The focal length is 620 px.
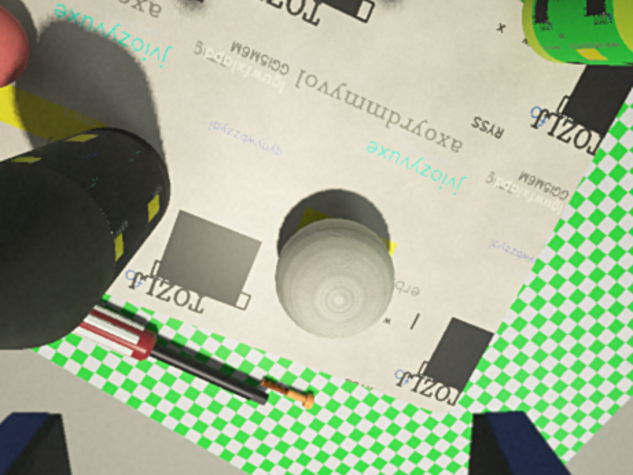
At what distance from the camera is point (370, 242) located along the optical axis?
12.73 inches

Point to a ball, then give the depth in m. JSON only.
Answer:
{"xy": [334, 279], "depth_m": 0.309}

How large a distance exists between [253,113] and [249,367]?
0.159 metres

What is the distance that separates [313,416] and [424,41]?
0.796ft

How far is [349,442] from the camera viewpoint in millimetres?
413

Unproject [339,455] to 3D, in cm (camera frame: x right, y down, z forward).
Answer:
(1.6, 14.9, 41.5)

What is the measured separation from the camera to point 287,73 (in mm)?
344

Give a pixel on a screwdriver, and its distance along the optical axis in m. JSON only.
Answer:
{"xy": [146, 345], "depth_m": 0.367}

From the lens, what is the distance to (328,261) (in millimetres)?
311

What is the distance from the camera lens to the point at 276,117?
13.79 inches

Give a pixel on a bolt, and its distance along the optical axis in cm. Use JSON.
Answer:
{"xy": [290, 393], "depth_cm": 39.3}

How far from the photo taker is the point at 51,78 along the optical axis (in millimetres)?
339

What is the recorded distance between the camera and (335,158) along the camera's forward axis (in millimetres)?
358

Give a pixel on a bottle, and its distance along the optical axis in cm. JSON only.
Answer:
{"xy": [18, 253], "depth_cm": 19.1}

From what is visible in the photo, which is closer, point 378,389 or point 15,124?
point 15,124

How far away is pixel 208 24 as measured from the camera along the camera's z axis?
0.335 m

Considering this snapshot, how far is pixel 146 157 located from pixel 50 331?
0.137 metres

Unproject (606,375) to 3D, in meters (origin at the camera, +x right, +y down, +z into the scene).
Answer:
(0.194, 0.092, 0.408)

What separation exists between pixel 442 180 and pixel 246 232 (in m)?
0.120
